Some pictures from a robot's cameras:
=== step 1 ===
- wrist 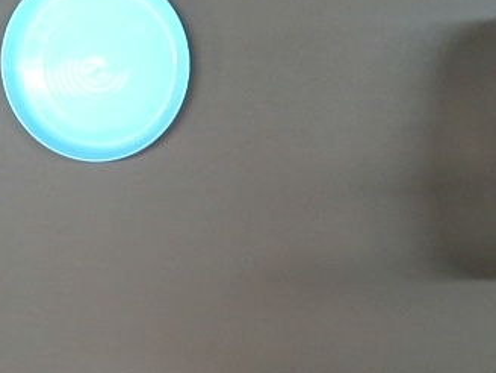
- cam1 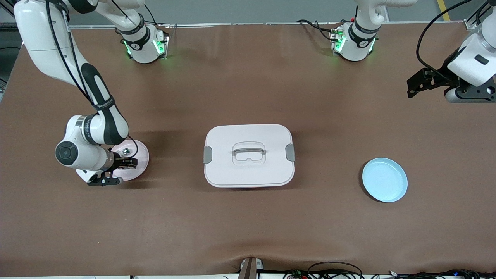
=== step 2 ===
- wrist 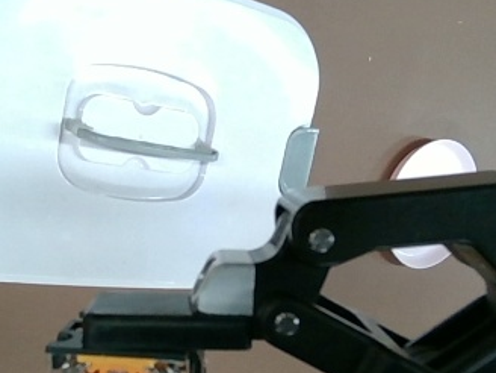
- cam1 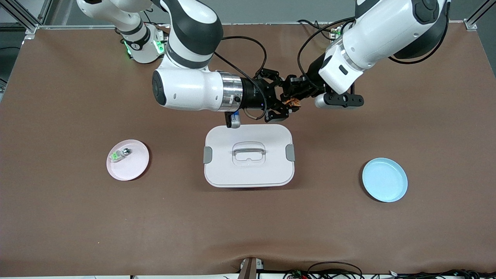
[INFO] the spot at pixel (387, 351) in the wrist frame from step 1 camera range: 63.7 cm
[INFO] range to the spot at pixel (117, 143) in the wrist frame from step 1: 58.1 cm
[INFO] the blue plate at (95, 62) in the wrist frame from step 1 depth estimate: 57.4 cm
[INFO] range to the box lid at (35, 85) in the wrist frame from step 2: 38.4 cm
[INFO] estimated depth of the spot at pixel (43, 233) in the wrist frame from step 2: 40.6 cm
